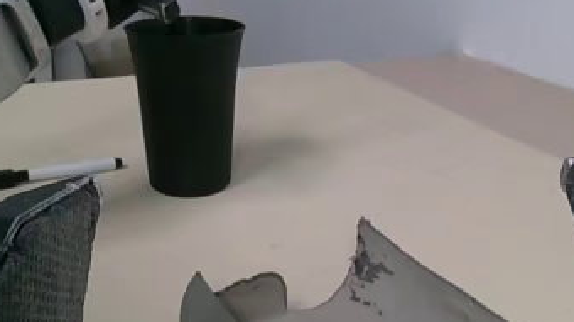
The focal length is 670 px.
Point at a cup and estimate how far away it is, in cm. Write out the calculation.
Pixel: (188, 103)
Opposite edges: (140, 106), (233, 106)
Span in pixels = 233 − 140 = 93 px
Real span ≈ 6.4 cm
Distance = focal length × real span ÷ span in pixels = 670 × 6.4 ÷ 93 = 46.1 cm
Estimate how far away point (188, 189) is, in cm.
47.3
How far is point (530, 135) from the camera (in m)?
0.604
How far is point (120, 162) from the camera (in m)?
0.523
